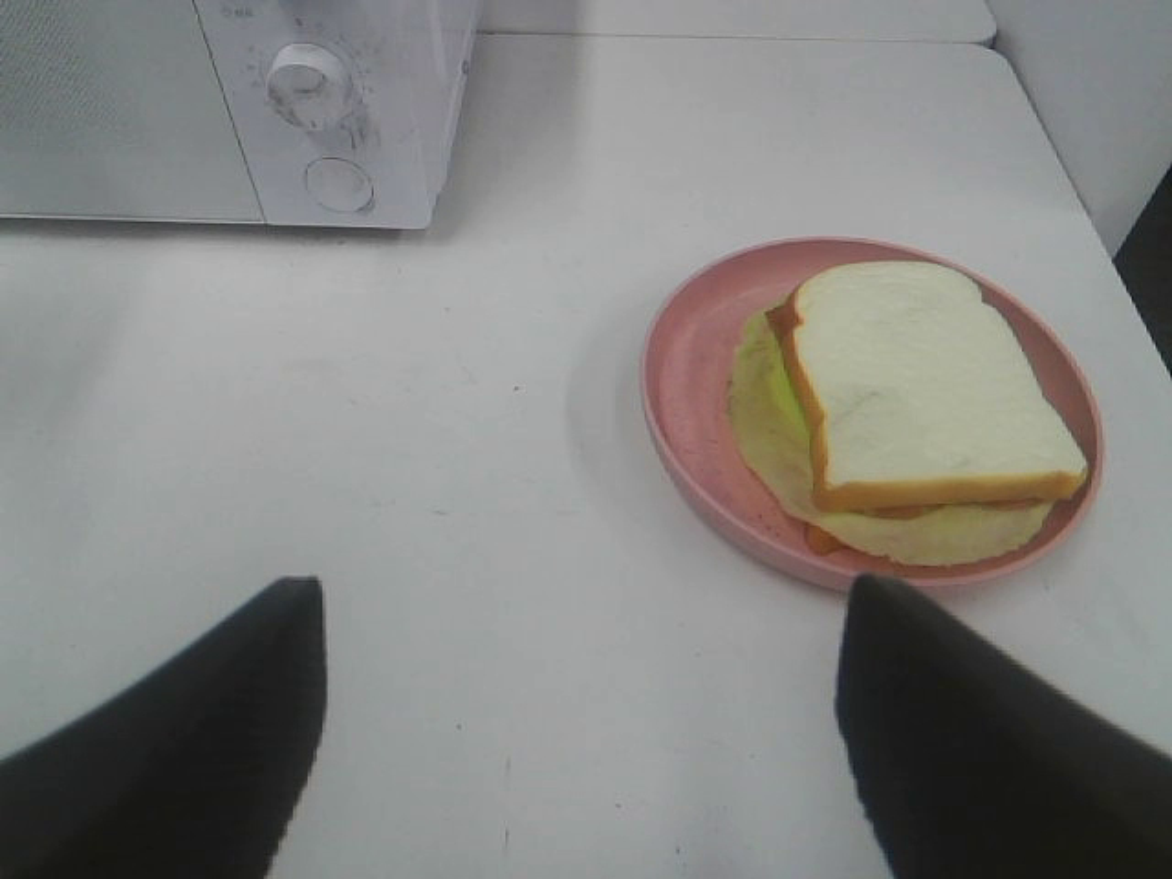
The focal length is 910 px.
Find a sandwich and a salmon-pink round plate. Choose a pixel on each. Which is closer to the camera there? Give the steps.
Sandwich: at (892, 420), depth ≈ 38.7 cm
Salmon-pink round plate: at (693, 337), depth ≈ 47.1 cm
Compare the depths: 38.7 < 47.1
Closer: sandwich
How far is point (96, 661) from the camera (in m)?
0.371
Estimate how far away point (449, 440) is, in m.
0.442
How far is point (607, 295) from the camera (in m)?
0.507
